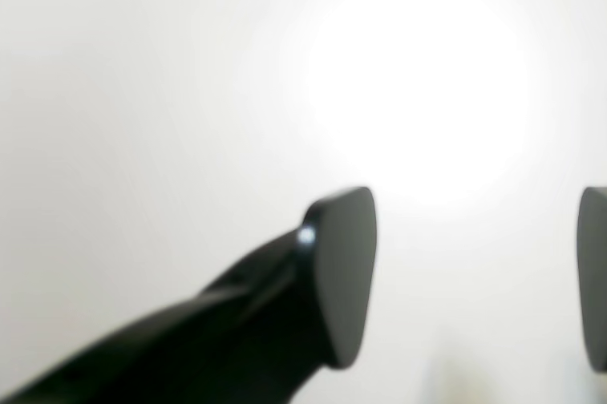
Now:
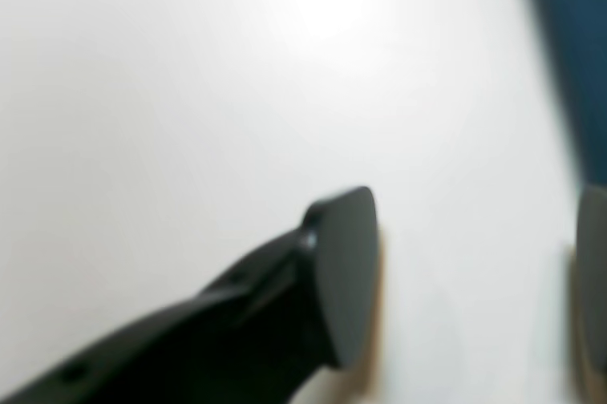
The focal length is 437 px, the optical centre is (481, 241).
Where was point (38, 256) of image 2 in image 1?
hidden
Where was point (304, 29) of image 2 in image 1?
[425, 205]
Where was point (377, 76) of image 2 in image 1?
[472, 226]
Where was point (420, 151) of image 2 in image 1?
[506, 269]
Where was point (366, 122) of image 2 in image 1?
[469, 256]
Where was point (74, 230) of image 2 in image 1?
hidden
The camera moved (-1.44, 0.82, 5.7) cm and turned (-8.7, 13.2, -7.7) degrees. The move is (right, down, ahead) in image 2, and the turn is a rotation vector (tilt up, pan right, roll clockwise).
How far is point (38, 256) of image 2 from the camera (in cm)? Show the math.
Match in image 1: hidden, so can't triangulate
Depth by eye ≈ 11.0 cm
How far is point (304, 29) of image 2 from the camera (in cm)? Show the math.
Match in image 1: (425, 205)
Lens distortion: small
With the camera's turn undone = (425, 205) rotated by (8.7, -13.2, 7.7) degrees = (325, 117)
Disparity in y = 117 − 29 = 88 px
Pixels from centre = 117 − 241 = -124 px
Depth = (focal length × move down − pixels from centre × move ahead) / disparity = (437 × 0.82 − (-124) × 5.7) / 88 = (358.34 − (-706.8)) / 88 = 1065.14 / 88 = 12.1 cm
